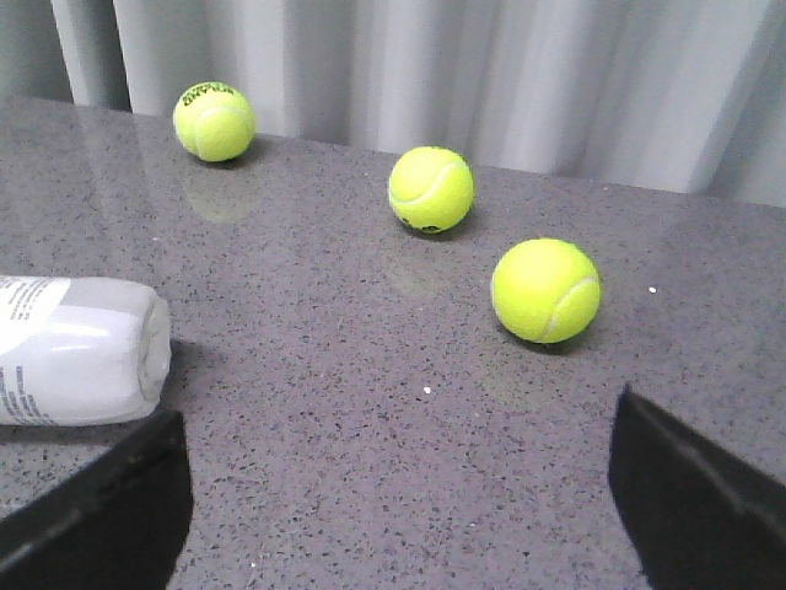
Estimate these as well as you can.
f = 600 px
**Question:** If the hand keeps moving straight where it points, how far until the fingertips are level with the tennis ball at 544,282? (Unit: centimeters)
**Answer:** 23.8

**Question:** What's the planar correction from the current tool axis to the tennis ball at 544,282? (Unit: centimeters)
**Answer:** right by 8.7, then down by 5.6

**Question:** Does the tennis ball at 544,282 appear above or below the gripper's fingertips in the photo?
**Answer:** above

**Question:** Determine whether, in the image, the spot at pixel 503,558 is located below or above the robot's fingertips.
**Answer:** below

